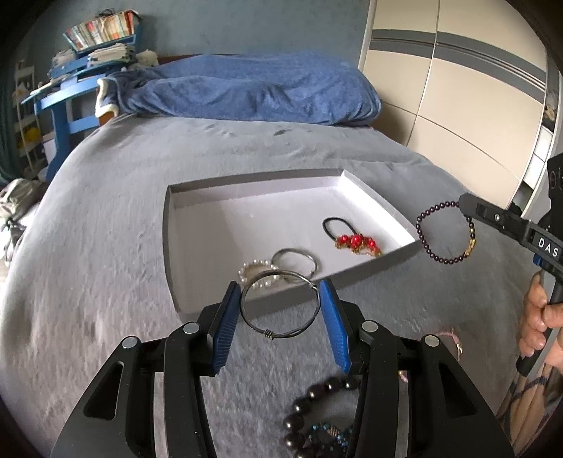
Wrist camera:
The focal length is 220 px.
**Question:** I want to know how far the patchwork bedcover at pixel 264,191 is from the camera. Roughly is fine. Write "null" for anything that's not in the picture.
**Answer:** null

**Question:** The grey bedcover at pixel 106,229 is how far from the surface at 247,359? Roughly is fine. Write "null" for anything that's not in the picture.
**Answer:** approx 10 in

